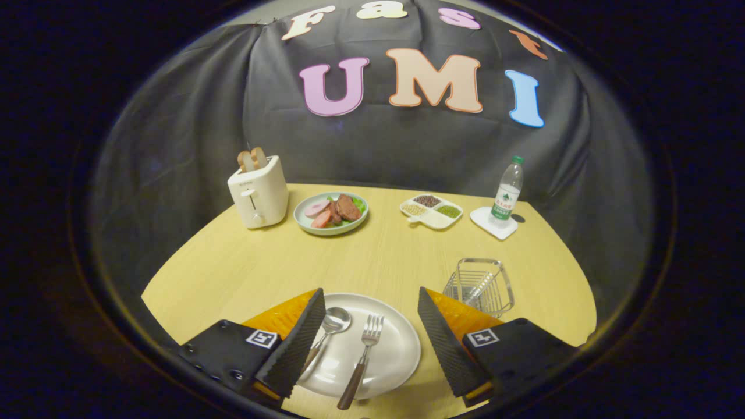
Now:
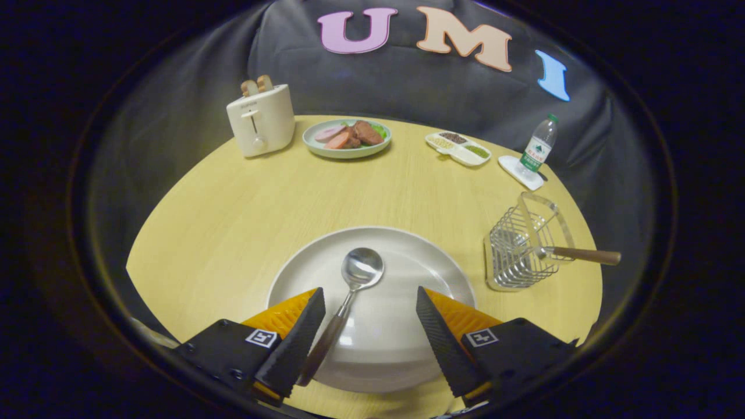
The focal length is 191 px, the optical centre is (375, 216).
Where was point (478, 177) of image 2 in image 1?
[446, 238]
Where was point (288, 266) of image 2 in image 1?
hidden
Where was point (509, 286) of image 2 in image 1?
hidden
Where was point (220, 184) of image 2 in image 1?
[228, 250]
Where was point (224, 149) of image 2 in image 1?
[228, 215]
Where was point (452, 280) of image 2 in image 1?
[404, 334]
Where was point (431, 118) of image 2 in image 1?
[409, 178]
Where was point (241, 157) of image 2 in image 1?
[243, 228]
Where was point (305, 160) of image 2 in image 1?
[297, 235]
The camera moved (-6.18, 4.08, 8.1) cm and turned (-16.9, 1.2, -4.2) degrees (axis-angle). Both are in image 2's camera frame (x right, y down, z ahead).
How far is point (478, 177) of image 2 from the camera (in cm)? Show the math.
Match in image 1: (446, 238)
Lens distortion: too large to triangulate
Depth ~ 36.8 cm
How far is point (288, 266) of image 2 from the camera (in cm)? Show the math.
Match in image 1: hidden, so can't triangulate
Depth ~ 18.3 cm
